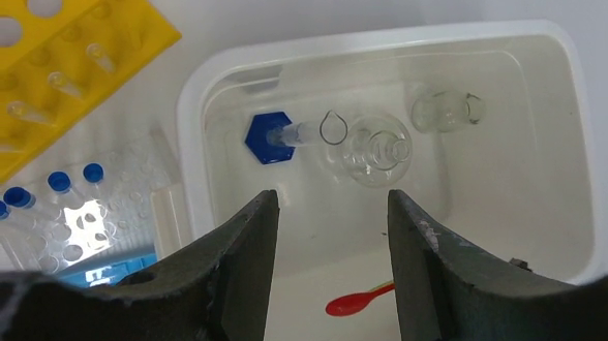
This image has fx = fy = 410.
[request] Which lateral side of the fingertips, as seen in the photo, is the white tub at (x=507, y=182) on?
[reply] Right
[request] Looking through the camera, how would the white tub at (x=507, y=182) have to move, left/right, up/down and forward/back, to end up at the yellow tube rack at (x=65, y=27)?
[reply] 14.6 inches left, 4.8 inches up, 5.7 inches back
